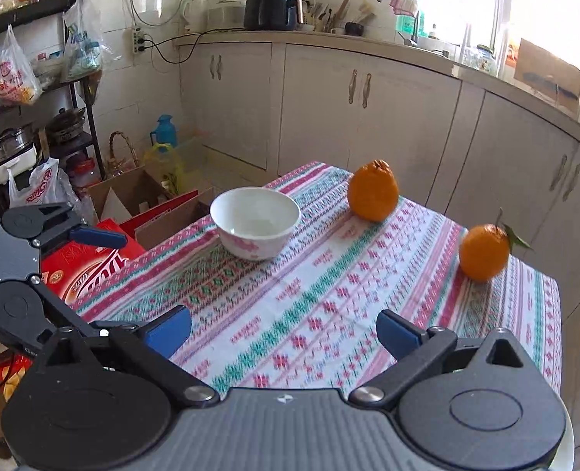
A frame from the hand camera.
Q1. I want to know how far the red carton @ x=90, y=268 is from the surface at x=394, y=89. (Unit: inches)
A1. 42.2

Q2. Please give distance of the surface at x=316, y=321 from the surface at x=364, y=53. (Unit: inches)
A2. 39.4

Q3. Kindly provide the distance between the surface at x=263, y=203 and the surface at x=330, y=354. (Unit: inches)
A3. 8.4

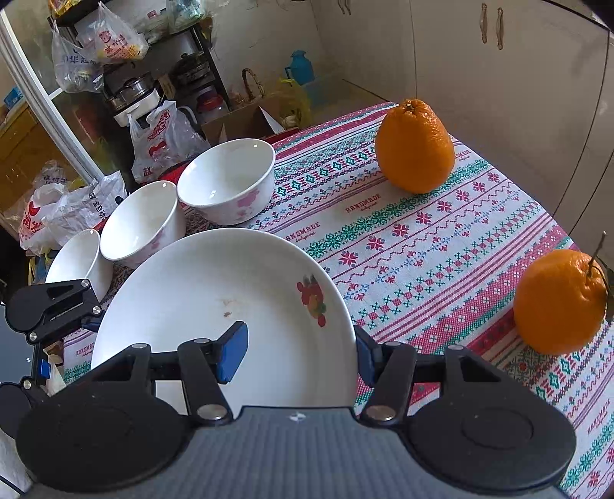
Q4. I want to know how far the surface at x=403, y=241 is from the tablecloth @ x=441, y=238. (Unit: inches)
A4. 1.5

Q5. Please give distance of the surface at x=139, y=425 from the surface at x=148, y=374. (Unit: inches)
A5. 1.1

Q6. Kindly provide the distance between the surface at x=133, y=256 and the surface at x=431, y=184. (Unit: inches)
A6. 11.5

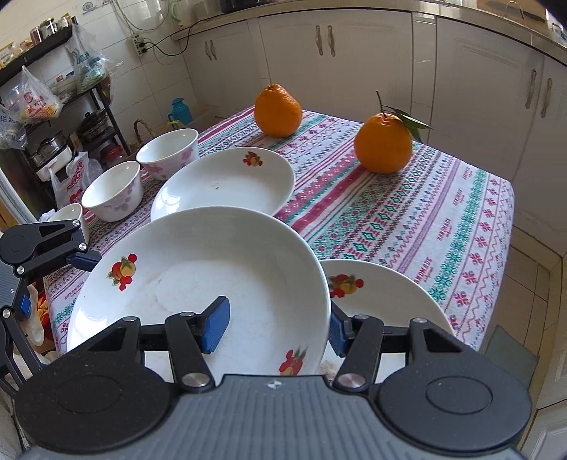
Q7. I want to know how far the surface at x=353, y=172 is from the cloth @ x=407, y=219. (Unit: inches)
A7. 4.2

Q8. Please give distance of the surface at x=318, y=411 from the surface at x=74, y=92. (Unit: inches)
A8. 62.0

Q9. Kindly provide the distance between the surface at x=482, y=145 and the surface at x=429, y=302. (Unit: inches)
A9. 35.1

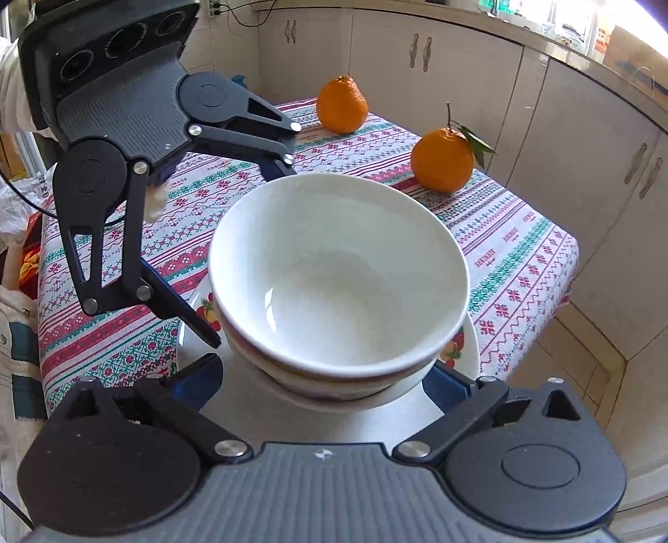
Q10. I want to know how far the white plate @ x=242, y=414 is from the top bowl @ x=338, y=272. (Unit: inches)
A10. 3.8

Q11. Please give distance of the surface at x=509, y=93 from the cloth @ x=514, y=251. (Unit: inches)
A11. 29.9

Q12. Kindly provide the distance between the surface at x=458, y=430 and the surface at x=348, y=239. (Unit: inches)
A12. 4.3

